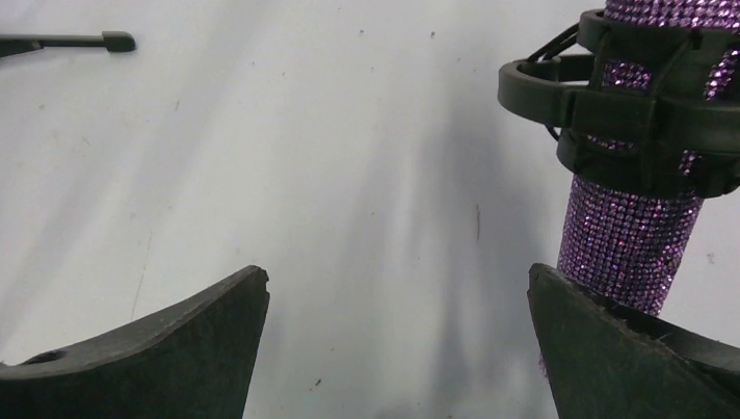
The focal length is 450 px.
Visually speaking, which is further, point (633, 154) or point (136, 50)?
point (136, 50)

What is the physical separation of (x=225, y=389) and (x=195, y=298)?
0.080ft

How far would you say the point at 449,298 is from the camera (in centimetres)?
25.1

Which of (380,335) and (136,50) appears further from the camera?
(136,50)

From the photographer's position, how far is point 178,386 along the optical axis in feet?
0.30

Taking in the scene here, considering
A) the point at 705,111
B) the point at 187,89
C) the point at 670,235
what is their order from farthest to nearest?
the point at 187,89 > the point at 670,235 > the point at 705,111

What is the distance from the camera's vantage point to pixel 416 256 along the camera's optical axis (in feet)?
0.88

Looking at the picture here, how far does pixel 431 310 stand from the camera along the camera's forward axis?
0.25 metres

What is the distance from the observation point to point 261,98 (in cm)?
34.7

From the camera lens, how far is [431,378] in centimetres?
22.9

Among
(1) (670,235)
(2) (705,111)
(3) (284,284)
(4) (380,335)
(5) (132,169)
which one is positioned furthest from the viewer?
(5) (132,169)

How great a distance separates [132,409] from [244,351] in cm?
5.4

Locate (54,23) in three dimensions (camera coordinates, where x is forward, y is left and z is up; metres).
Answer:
(0.412, 0.275, 0.162)

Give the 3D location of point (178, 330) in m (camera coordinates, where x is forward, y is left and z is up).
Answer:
(0.093, 0.039, -0.025)

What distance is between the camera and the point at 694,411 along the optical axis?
6.3 centimetres

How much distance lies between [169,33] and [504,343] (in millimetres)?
366

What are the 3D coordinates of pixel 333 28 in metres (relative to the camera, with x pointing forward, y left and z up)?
(0.386, 0.031, 0.153)

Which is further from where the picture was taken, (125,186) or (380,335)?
(125,186)

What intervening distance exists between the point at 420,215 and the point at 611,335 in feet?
0.64

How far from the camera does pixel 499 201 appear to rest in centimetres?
28.3

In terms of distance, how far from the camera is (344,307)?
0.832 feet

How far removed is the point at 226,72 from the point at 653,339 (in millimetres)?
356

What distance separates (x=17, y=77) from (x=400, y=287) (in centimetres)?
35.4
